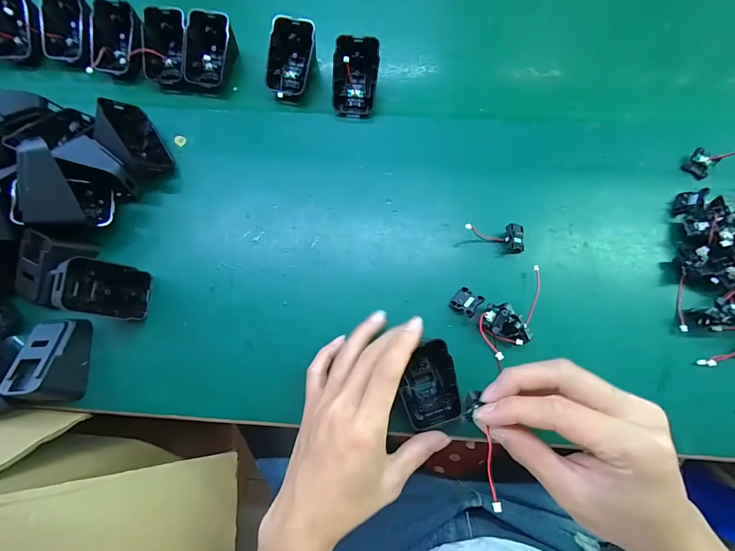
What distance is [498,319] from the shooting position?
10.85 inches

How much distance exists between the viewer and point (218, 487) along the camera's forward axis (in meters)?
0.318

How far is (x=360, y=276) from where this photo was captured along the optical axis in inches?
12.21

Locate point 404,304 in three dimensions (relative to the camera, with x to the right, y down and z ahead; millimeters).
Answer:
(33, 27, 306)

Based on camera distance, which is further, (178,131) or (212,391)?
(178,131)

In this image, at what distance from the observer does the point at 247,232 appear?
316 mm

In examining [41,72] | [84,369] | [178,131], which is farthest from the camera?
[41,72]

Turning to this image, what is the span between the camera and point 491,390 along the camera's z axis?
0.219 metres

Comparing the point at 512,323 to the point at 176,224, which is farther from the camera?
the point at 176,224

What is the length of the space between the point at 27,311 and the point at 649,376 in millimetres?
539

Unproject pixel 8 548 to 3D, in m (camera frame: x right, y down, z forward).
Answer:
(-0.217, 0.165, 0.204)

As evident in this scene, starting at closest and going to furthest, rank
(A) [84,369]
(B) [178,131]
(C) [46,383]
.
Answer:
(C) [46,383]
(A) [84,369]
(B) [178,131]

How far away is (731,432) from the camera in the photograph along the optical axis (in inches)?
10.60

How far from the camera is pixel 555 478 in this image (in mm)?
198

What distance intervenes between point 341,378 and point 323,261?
0.357 ft

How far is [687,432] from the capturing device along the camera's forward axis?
0.882 feet

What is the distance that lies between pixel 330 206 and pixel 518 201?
17.7 cm

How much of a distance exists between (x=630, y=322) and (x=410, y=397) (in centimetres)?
20.1

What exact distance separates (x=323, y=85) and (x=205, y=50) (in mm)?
126

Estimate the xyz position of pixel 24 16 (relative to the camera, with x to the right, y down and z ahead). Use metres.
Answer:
(-0.359, -0.271, 0.354)

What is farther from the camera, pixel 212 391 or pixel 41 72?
pixel 41 72

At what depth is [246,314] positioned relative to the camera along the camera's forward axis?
0.299 metres

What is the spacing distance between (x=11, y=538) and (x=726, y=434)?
0.509 metres
